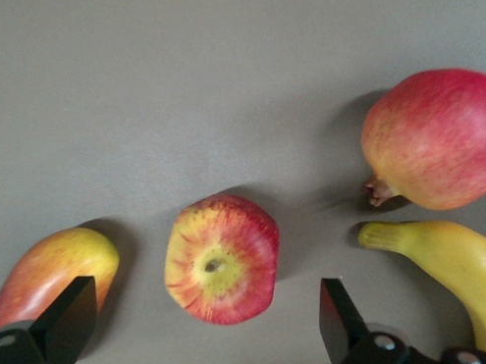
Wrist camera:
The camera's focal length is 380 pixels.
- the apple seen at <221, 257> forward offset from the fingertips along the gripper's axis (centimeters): 4
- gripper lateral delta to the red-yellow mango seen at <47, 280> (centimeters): left: 10
